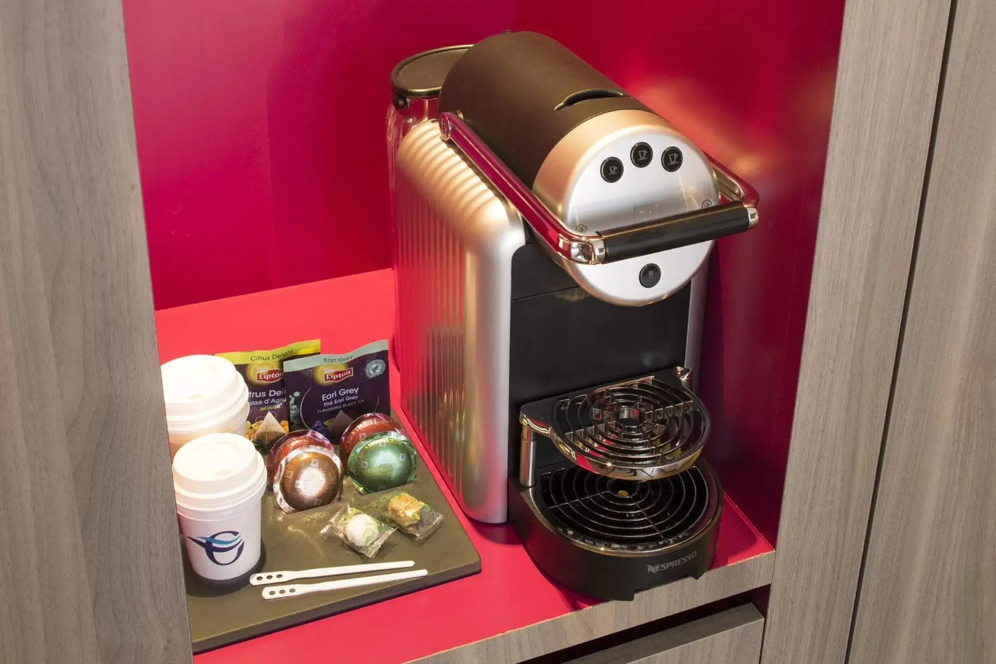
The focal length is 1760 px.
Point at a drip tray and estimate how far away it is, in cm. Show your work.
Pixel: (619, 529)
Edges: (513, 527), (718, 529)
Span in pixels = √((718 − 513)² + (529 − 527)²) = 205 px
Real span ≈ 15.5 cm
Distance = focal length × real span / span in pixels = 1760 × 15.5 / 205 = 133.1 cm
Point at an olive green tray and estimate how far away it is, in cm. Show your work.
Pixel: (320, 553)
Edges: (188, 612), (461, 527)
Span in pixels = √((461 − 188)² + (612 − 527)²) = 286 px
Real span ≈ 21.6 cm
Distance = focal length × real span / span in pixels = 1760 × 21.6 / 286 = 132.9 cm
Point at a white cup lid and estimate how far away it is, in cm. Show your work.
Pixel: (215, 465)
Edges: (173, 473), (260, 456)
Span in pixels = √((260 − 173)² + (473 − 456)²) = 89 px
Real span ≈ 6.5 cm
Distance = focal length × real span / span in pixels = 1760 × 6.5 / 89 = 128.5 cm
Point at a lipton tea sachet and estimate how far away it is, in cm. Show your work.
Pixel: (268, 389)
Edges: (260, 452), (275, 348)
Span in pixels = √((275 − 260)² + (452 − 348)²) = 105 px
Real span ≈ 8.5 cm
Distance = focal length × real span / span in pixels = 1760 × 8.5 / 105 = 142.5 cm
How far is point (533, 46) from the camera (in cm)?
136.4
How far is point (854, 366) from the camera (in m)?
1.318
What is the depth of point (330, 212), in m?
1.702
